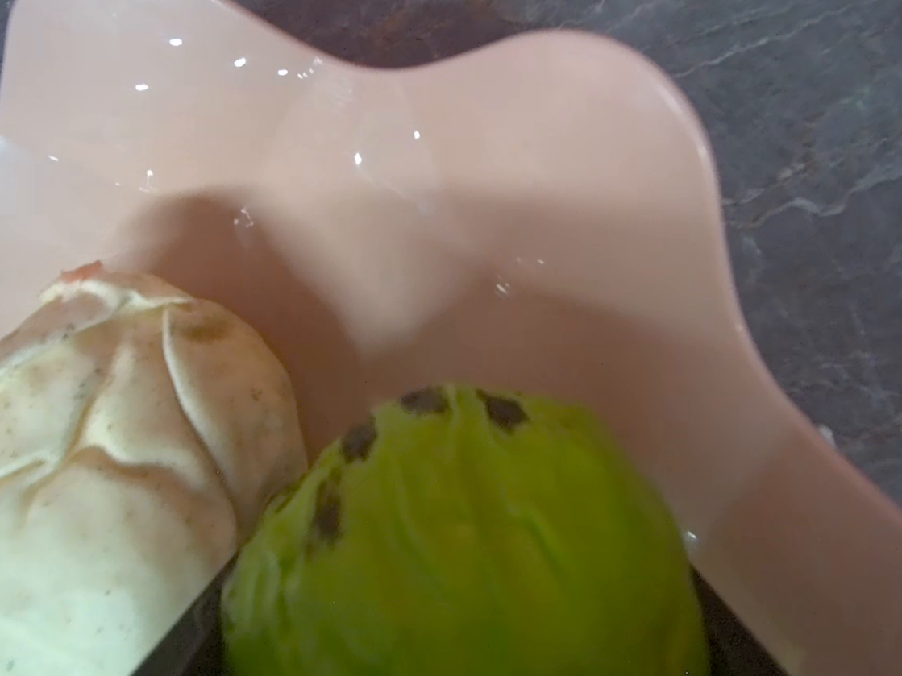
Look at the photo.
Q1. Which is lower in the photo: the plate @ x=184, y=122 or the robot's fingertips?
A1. the robot's fingertips

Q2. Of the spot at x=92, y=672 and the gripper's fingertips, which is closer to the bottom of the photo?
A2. the spot at x=92, y=672

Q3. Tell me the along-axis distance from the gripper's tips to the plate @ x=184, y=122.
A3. 5.4 centimeters

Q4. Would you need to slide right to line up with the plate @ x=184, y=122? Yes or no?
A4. no

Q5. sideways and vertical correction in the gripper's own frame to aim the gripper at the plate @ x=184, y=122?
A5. left by 5.3 centimeters; up by 6.2 centimeters

